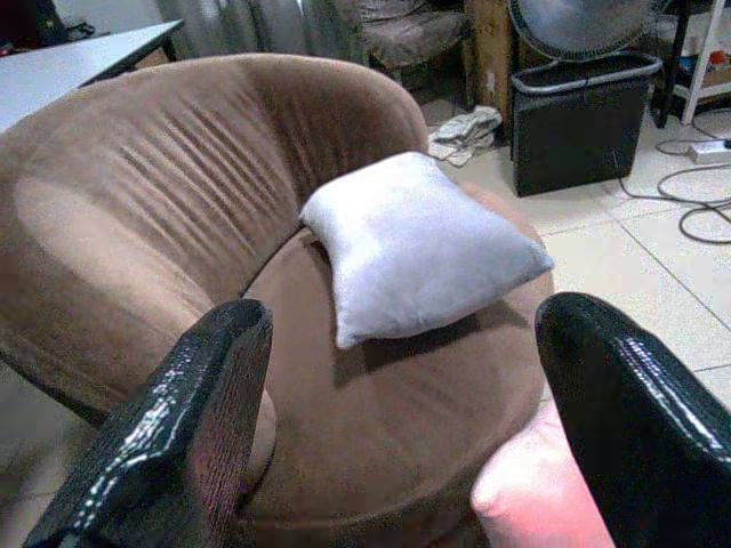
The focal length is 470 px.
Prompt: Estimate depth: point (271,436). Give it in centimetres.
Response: about 57.1 cm

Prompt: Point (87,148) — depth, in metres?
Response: about 0.665 m

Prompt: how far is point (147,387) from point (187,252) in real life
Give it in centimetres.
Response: about 70.7 cm

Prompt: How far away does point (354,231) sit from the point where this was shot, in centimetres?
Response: about 63.8 cm

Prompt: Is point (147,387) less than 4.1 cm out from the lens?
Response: no

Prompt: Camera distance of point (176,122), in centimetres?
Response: about 79.4 cm

